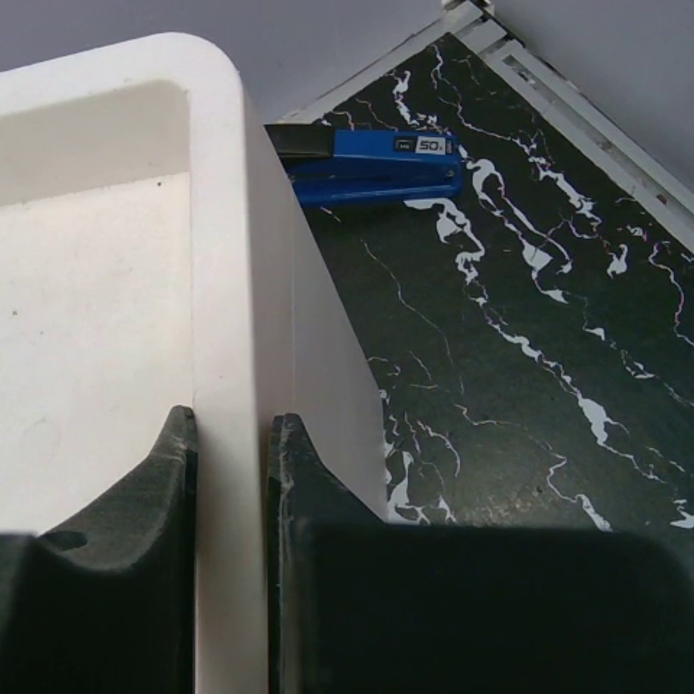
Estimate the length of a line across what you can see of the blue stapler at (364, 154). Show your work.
Actual span ≈ 4.8 cm
Edge pixels: (364, 129), (364, 201)
Apparent span = 201 − 129 = 72 px
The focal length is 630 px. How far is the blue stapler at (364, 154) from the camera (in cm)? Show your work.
Depth = focal length × actual span / apparent span = 630 × 4.8 / 72 = 42.0 cm
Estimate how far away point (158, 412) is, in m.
0.173
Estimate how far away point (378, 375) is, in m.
0.403
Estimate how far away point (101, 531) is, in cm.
7.9
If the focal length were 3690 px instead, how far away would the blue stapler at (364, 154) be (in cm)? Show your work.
Depth = focal length × actual span / apparent span = 3690 × 4.8 / 72 = 246.0 cm
